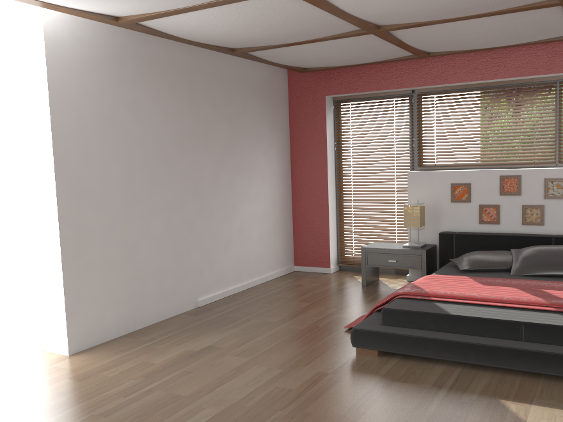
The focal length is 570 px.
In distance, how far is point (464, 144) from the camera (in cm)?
607

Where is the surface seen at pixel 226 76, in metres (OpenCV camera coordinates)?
(-0.55, -1.37, 5.80)

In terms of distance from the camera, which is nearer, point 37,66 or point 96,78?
point 37,66

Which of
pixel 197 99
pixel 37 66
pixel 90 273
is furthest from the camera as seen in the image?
pixel 197 99

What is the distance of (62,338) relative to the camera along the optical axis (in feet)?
13.7

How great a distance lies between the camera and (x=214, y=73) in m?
5.62

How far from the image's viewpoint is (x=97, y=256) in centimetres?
437

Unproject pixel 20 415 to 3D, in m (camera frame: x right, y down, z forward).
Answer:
(-1.45, 1.14, 3.16)

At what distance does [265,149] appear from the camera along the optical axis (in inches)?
254

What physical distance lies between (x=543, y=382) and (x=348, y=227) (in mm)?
3708

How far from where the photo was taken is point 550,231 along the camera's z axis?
546 cm

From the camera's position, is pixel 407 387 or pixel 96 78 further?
pixel 96 78

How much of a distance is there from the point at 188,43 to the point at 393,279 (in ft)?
11.0

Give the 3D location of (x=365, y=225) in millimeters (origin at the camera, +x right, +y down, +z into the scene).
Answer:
(1002, 172, 6733)

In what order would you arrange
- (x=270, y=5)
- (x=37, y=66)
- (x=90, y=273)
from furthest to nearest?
(x=90, y=273) → (x=37, y=66) → (x=270, y=5)

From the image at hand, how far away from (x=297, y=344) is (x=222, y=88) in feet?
9.20

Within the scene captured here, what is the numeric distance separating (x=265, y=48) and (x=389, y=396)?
3.23m

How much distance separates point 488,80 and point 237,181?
2759 mm

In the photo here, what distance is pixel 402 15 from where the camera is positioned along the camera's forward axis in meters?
3.98

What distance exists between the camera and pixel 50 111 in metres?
4.00

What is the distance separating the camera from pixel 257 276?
633 centimetres

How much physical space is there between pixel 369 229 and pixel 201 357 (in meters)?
3.25

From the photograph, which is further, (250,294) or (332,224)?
(332,224)
